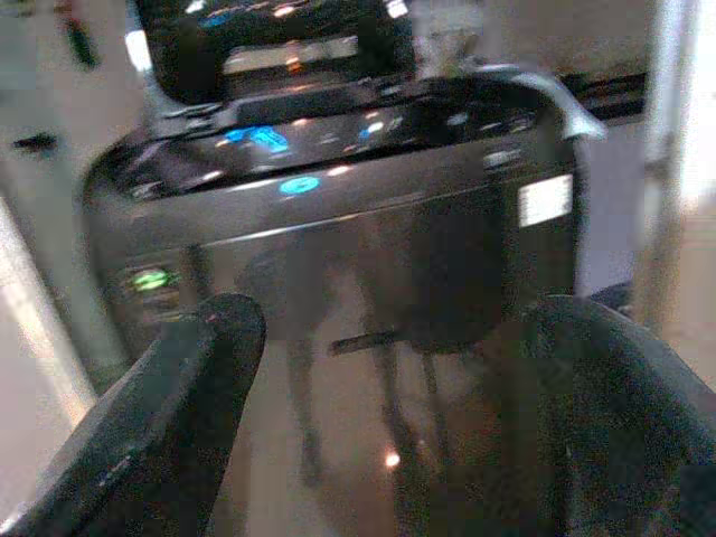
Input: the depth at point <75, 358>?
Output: 447 mm
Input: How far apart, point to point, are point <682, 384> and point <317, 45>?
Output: 799 mm
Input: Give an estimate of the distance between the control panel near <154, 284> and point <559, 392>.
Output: 466 mm
